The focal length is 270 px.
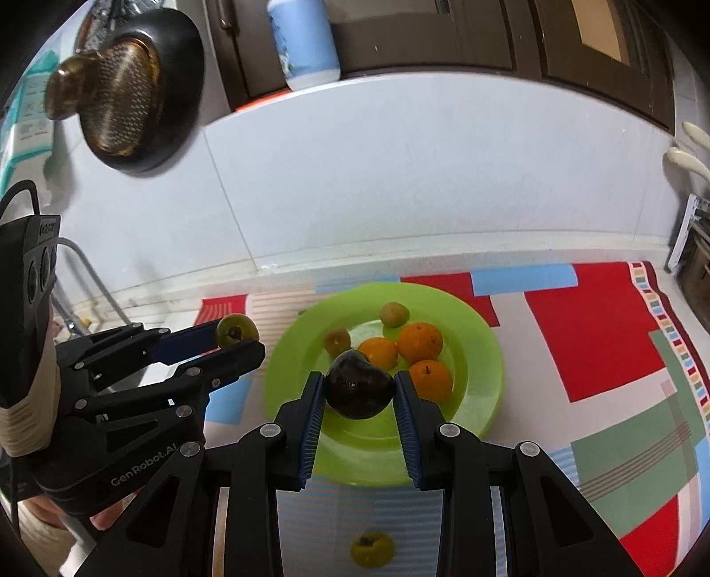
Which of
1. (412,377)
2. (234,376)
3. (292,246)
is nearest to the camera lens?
(234,376)

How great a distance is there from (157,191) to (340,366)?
0.35m

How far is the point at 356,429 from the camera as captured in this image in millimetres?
210

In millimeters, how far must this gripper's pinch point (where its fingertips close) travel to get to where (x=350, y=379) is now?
22

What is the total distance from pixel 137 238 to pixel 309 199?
0.971 feet

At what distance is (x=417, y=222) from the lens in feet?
0.97

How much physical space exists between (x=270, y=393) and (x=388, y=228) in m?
0.22

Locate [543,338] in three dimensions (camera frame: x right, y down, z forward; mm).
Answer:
(194, 35, 240)

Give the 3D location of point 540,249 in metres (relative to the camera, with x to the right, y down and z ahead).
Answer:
(0.229, -0.070, 0.286)

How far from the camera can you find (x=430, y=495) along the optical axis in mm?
161

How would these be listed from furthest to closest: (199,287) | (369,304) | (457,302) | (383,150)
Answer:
(199,287) > (369,304) > (457,302) > (383,150)

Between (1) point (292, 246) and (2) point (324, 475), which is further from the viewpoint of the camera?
(1) point (292, 246)

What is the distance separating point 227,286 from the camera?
0.36 m

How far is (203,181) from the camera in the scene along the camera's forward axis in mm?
264

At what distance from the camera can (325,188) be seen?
275 millimetres

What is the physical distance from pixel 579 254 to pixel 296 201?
1.225ft

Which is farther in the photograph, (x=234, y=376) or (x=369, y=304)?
(x=369, y=304)

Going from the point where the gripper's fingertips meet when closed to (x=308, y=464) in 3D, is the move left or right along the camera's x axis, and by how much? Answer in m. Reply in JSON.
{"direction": "left", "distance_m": 0.017}

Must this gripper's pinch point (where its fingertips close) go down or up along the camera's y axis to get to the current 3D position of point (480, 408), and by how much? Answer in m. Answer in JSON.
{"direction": "down", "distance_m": 0.045}

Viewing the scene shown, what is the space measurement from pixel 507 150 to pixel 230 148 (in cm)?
29.8

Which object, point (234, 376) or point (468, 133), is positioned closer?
point (234, 376)

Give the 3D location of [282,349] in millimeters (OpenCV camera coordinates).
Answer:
(-79, 45, 271)

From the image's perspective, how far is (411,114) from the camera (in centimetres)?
21.3

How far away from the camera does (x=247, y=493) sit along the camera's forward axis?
0.05 metres

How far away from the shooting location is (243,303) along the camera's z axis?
350 mm

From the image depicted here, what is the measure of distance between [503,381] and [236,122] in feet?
1.17

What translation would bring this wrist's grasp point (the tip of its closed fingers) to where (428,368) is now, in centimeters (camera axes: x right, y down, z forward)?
(5.2, 1.2, 7.2)
